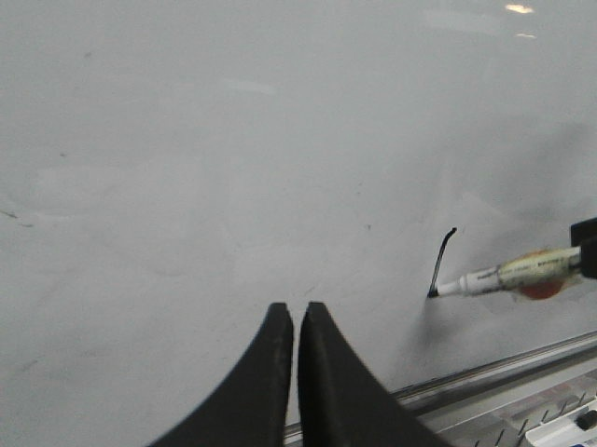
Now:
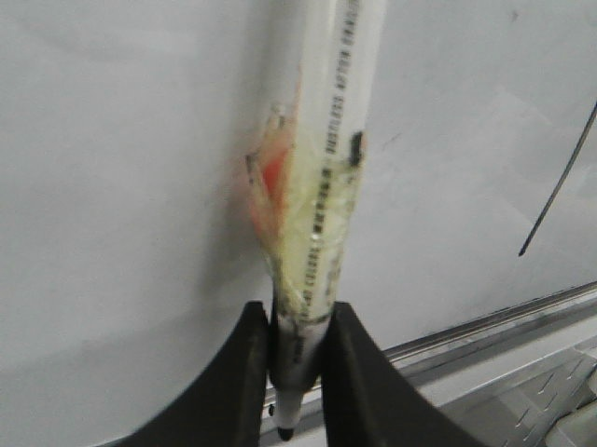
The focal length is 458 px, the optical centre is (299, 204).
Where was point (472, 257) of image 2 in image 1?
[374, 354]
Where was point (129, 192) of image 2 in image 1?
[170, 337]
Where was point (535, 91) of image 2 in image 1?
[391, 260]
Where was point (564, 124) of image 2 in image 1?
[418, 272]
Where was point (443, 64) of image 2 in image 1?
[330, 257]
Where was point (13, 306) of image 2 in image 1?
[112, 396]
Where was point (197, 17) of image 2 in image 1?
[205, 261]
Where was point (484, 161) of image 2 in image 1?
[367, 298]
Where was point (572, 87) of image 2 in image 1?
[416, 253]
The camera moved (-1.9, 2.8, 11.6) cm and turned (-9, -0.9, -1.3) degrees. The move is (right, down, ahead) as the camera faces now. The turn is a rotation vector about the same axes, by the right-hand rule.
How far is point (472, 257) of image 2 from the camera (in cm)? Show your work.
Same point in image 1: (374, 354)
Lens distortion: small
With the camera's turn undone = (374, 354) rotated by (9, 0.9, 1.3) degrees = (376, 280)
Parallax in x = 376 - 472 = -96 px
Pixels from centre = 376 - 299 = 77 px
Depth = (focal length * move right - pixels from centre * move ahead) / parallax = (458 * (-1.9) - 77 * 11.6) / (-96) = (-870.2 - 893.2) / (-96) = -1763.4 / (-96) = 18.4 cm
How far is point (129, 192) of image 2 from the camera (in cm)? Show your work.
Same point in image 1: (170, 337)
Lens distortion: small
With the camera's turn undone = (170, 337) rotated by (9, 0.9, 1.3) degrees = (180, 259)
Parallax in y = 259 - 192 = 67 px
Pixels from centre = 259 - 204 = 55 px
Depth = (focal length * move down - pixels from centre * move ahead) / parallax = (458 * 2.8 - 55 * 11.6) / 67 = (1282.4 - 638) / 67 = 644.4 / 67 = 9.6 cm
